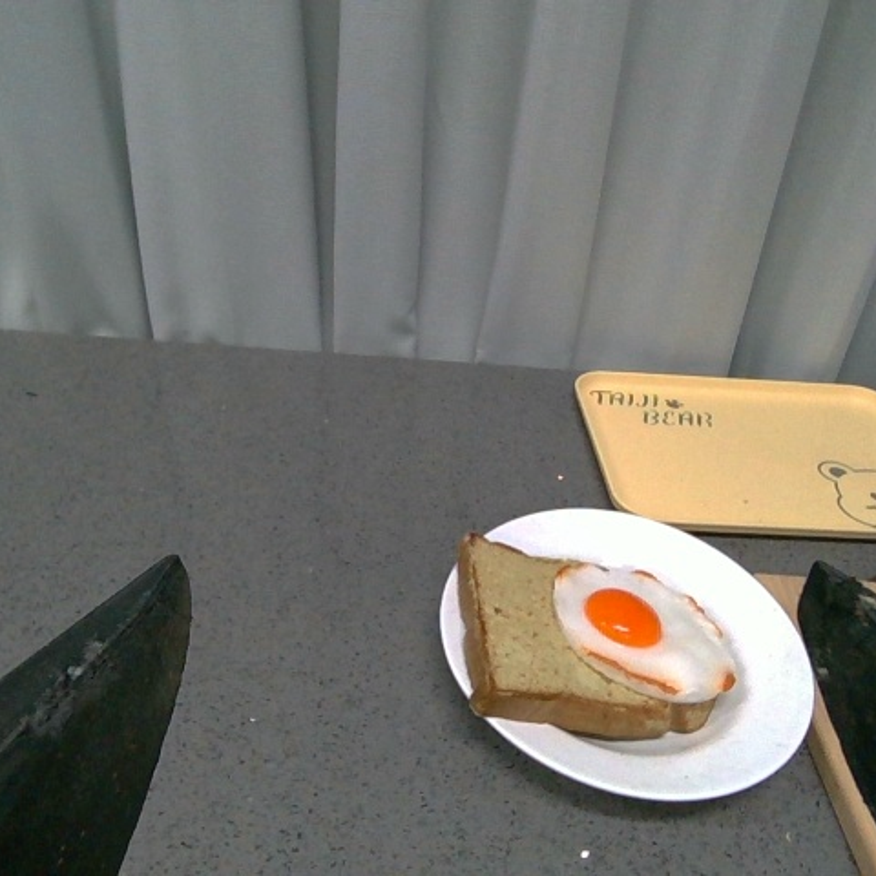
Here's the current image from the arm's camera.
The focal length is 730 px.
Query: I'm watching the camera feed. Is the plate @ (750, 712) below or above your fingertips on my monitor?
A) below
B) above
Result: A)
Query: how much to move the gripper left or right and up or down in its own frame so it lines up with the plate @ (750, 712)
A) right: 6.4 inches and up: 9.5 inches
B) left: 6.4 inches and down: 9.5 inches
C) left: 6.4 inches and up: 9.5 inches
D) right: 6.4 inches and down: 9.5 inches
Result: D)
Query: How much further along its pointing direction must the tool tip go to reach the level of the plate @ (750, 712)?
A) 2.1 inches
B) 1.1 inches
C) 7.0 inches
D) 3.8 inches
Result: C)
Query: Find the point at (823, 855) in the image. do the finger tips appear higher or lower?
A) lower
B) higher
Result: B)
